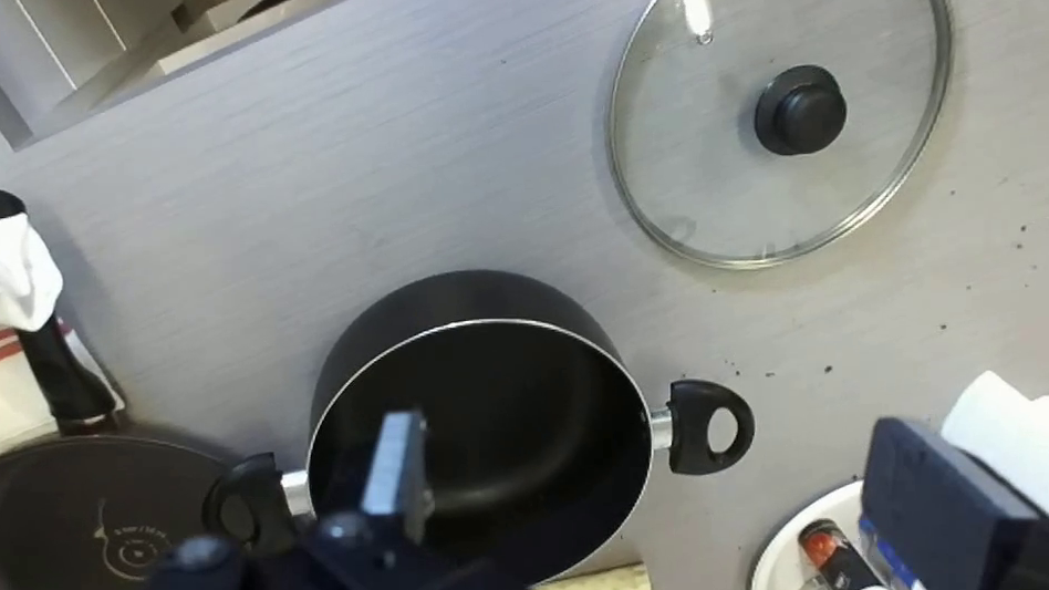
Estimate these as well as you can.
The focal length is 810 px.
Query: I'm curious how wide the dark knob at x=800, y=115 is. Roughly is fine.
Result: 6 cm
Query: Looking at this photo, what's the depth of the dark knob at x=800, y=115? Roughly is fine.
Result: 55 cm
